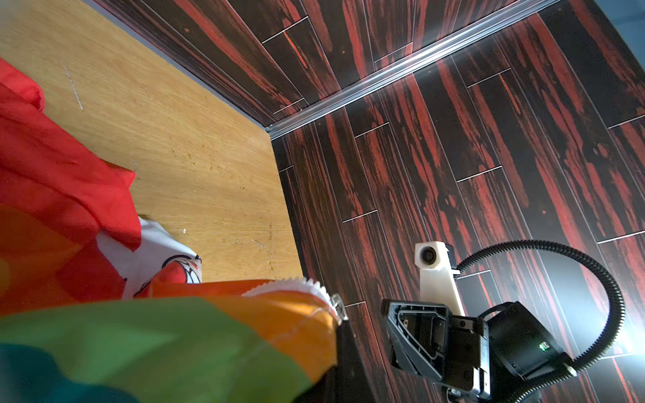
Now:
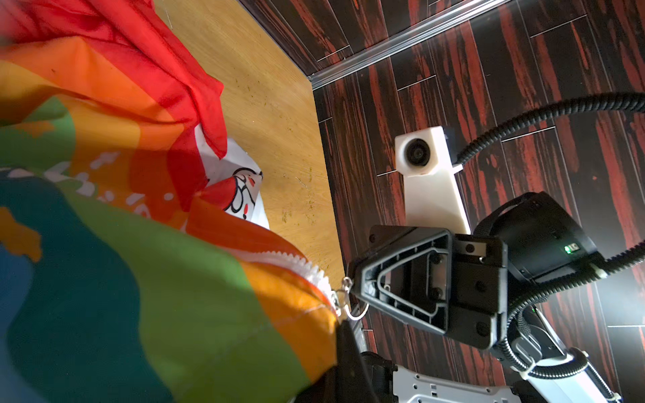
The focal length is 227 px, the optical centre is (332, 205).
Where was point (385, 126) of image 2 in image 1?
[346, 172]
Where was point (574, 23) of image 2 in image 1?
[502, 75]
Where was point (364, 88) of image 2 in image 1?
[322, 136]
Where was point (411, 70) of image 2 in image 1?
[365, 118]
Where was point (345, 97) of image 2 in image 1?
[305, 146]
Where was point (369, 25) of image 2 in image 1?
[320, 80]
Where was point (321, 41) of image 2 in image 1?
[275, 96]
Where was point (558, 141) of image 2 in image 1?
[507, 179]
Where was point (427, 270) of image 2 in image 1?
moved
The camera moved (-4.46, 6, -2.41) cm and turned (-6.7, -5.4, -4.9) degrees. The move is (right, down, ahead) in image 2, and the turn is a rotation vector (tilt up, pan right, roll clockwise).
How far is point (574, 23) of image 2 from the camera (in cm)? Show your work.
Match in image 1: (502, 75)
Lens distortion: small, but non-square pixels can throw off triangulation
Depth by eye ≈ 54.5 cm
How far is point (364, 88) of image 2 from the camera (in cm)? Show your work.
Match in image 1: (322, 136)
Lens distortion: small, but non-square pixels can throw off triangulation
Depth by eye ≈ 73.7 cm
